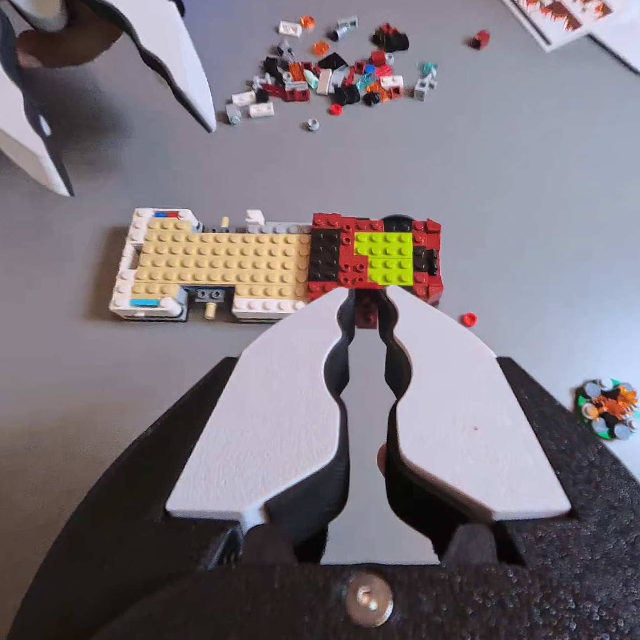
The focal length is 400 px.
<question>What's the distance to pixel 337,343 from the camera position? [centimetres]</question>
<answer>10 cm</answer>
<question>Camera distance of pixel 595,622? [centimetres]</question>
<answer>4 cm</answer>
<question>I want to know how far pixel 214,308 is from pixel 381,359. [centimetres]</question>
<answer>10 cm</answer>
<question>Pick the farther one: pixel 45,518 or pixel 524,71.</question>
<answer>Pixel 524,71</answer>
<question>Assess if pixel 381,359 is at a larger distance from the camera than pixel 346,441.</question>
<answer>Yep</answer>
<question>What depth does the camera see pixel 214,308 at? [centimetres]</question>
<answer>24 cm</answer>
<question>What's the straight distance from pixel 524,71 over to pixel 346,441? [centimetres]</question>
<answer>32 cm</answer>
